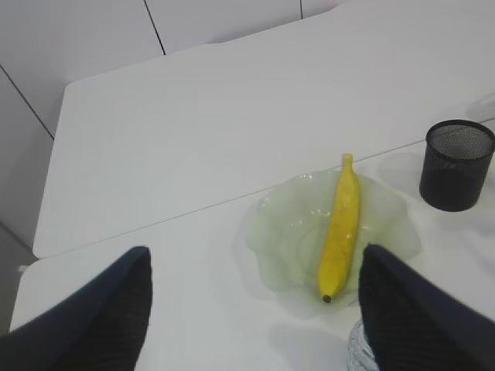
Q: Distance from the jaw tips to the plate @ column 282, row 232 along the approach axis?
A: 39.2 centimeters.
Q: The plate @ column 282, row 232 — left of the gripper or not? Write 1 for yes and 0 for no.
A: 0
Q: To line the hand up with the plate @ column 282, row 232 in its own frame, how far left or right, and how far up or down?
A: Right: 4.6 centimeters; down: 21.1 centimeters.
